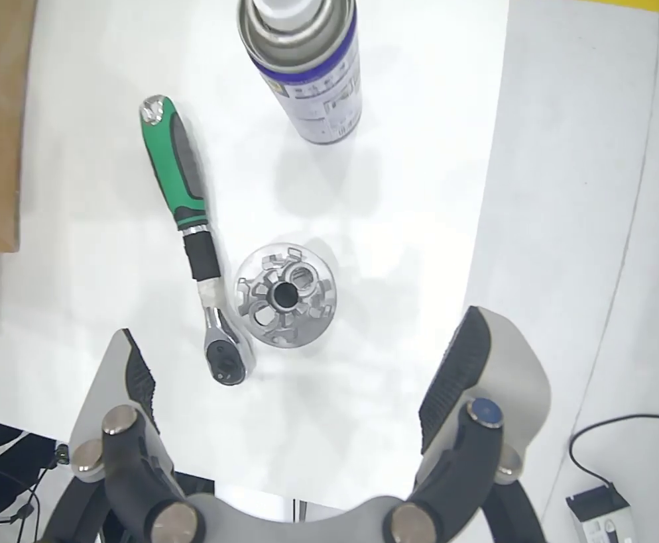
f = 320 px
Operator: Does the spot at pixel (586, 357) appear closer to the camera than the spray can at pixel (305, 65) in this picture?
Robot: no
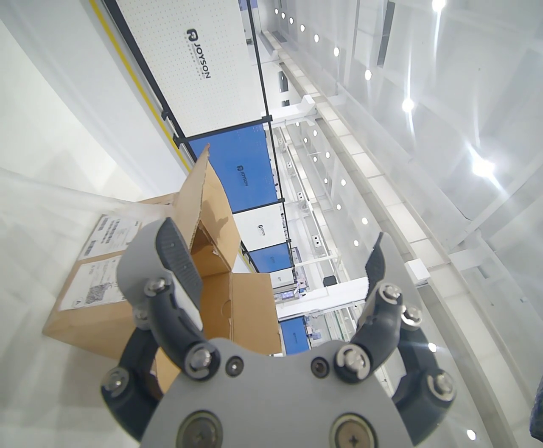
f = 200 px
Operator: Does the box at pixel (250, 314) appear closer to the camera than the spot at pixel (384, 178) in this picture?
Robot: yes
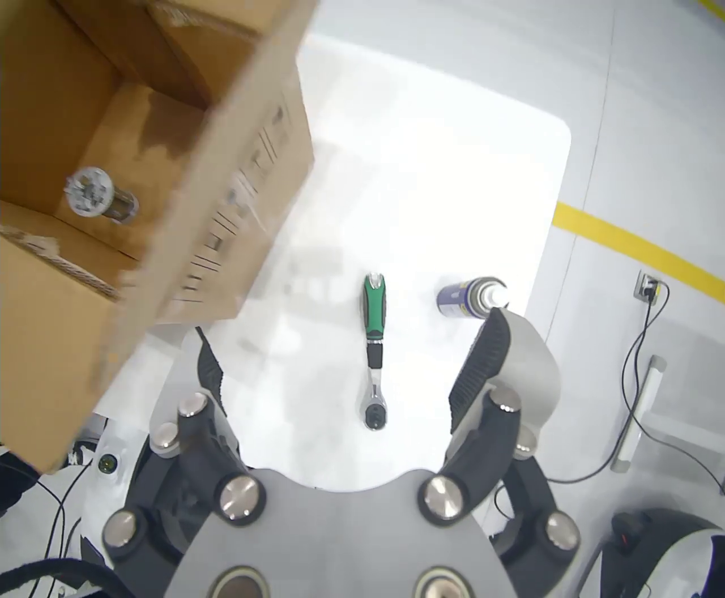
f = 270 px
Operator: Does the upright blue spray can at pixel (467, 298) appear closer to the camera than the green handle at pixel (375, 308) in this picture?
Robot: yes
